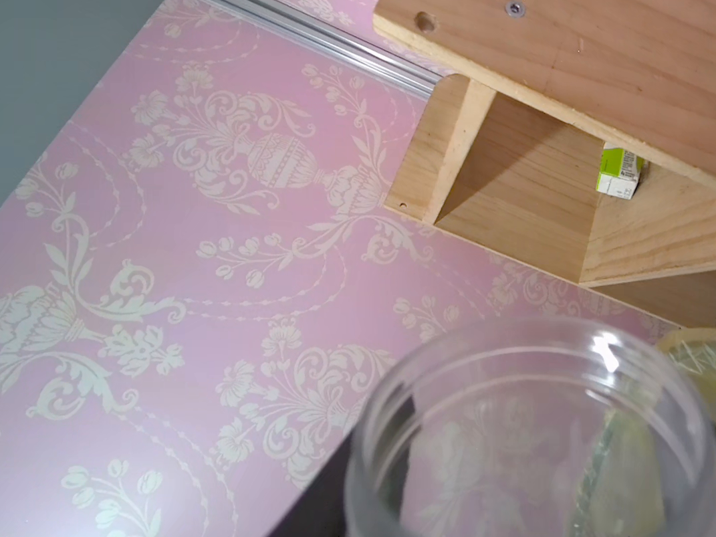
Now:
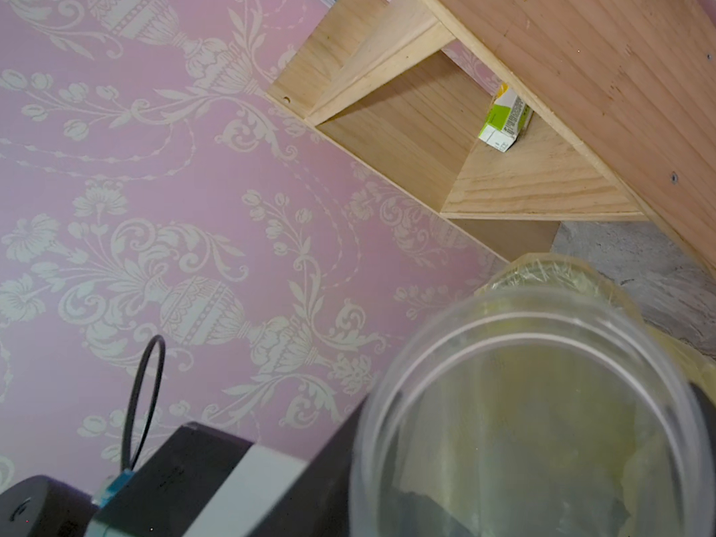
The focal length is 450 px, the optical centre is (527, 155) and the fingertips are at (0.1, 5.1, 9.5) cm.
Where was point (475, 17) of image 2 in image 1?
[509, 58]
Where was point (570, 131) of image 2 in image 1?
[676, 159]
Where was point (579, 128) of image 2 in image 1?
[687, 151]
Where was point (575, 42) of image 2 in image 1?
[654, 44]
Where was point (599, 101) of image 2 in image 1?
[709, 109]
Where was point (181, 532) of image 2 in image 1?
out of view
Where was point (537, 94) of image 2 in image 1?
[614, 126]
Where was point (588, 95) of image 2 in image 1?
[691, 105]
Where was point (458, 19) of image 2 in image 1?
[488, 67]
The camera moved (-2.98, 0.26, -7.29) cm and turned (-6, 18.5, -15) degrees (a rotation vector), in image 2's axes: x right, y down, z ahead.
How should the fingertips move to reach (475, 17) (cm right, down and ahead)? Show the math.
Match in image 1: (509, 58)
Lens distortion: small
Without the rotation = (509, 58) rotated by (6, -18.5, 15) degrees = (391, -21)
Parallax in x = 391 - 475 = -84 px
Pixels from centre = 391 - 527 = -136 px
Depth = (focal length * move right - pixels from centre * move ahead) / parallax = (450 * (-2.98) - (-136) * (-7.29)) / (-84) = (-1341 - 991.44) / (-84) = -2332.44 / (-84) = 27.8 cm
Right of the camera ~ -3.2 cm
Down from the camera ~ -7.9 cm
From the fingertips = (right, down, depth) - fingertips = (-3.2, -7.9, 27.8) - (0.1, 5.1, 9.5) = (-3.3, -13.0, 18.3) cm
Would the fingertips close on that exact spot? no
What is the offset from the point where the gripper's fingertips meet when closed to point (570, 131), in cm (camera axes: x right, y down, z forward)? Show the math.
Match in image 1: (676, 159)
Lens distortion: small
Without the rotation = (676, 159) rotated by (6, -18.5, 15) degrees = (527, 131)
Parallax in x = 527 - 570 = -43 px
Pixels from centre = 527 - 527 = 0 px
Depth = (focal length * move right - pixels from centre * move ahead) / parallax = (450 * (-2.98) - 0 * (-7.29)) / (-43) = (-1341 - 0) / (-43) = -1341 / (-43) = 31.2 cm
Right of the camera ~ 3.0 cm
Down from the camera ~ -1.5 cm
From the fingertips = (right, down, depth) - fingertips = (3.0, -1.5, 31.2) - (0.1, 5.1, 9.5) = (2.9, -6.6, 21.7) cm
Would the fingertips close on that exact spot? no
